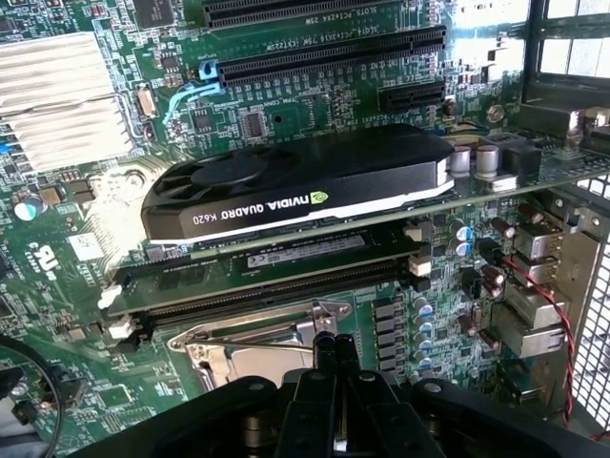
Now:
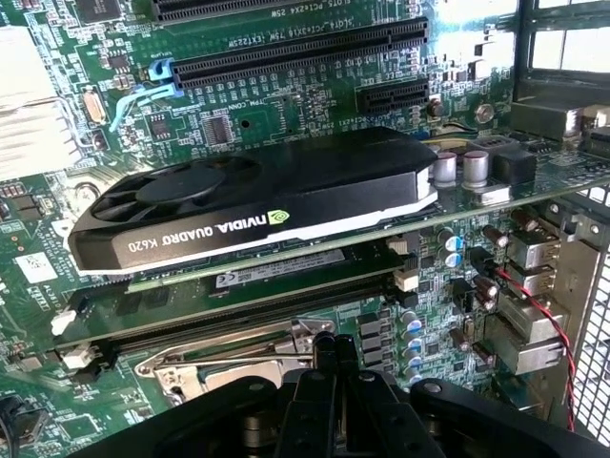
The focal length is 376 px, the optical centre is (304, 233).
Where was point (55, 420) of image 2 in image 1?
[93, 389]
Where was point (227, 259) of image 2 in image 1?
[272, 233]
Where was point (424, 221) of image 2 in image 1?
[442, 205]
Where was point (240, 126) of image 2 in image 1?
[273, 121]
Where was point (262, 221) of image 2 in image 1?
[305, 201]
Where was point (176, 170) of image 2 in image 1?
[220, 159]
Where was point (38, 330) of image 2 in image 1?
[85, 304]
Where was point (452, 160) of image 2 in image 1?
[466, 153]
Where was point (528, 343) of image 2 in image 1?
[532, 329]
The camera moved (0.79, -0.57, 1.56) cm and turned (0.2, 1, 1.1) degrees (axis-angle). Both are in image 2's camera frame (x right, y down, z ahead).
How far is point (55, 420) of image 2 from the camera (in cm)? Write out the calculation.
In image 1: (93, 389)
Lens distortion: small
With the camera's turn undone = (93, 389) rotated by (-0.2, -1, -1.1) degrees = (87, 396)
Disparity in x = 87 - 55 = 32 px
Pixels from centre = 87 - 304 = -217 px
Depth = (focal length · move right - pixels from centre · move ahead) / disparity = (376 · 0.79 - (-217) · 1.56) / 32 = (297.04 - (-338.52)) / 32 = 635.56 / 32 = 19.9 cm
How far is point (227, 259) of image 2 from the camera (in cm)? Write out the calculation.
In image 1: (272, 233)
Lens distortion: small
With the camera's turn undone = (272, 233) rotated by (-0.2, -1, -1.1) degrees = (265, 235)
Disparity in x = 265 - 227 = 38 px
Pixels from centre = 265 - 304 = -39 px
Depth = (focal length · move right - pixels from centre · move ahead) / disparity = (376 · 0.79 - (-39) · 1.56) / 38 = (297.04 - (-60.84)) / 38 = 357.88 / 38 = 9.4 cm
